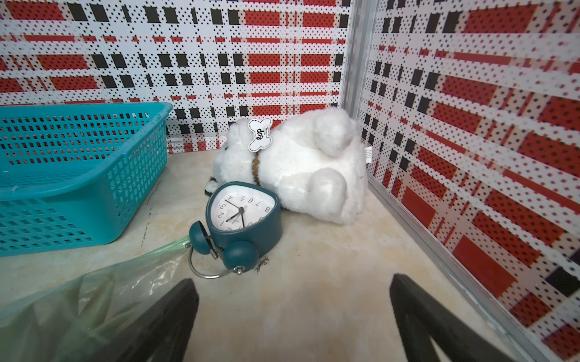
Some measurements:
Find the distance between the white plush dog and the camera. 0.250 metres
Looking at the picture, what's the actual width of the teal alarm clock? 0.103 metres
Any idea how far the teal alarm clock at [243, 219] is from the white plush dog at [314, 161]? 0.106 metres
